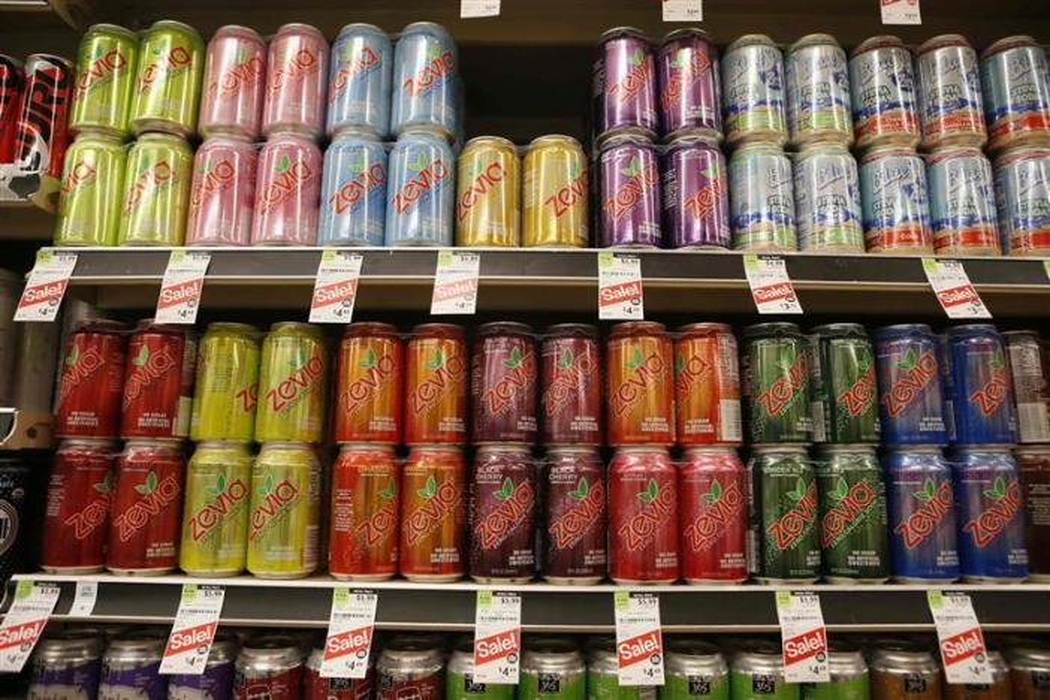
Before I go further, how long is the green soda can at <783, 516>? 4.9 inches.
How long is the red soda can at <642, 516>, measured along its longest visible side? 4.9 inches.
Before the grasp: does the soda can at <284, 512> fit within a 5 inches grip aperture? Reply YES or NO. YES.
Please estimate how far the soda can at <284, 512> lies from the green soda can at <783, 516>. 18.1 inches.
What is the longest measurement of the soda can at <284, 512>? 5.0 inches.
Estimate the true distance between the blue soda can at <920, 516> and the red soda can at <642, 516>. 10.1 inches.
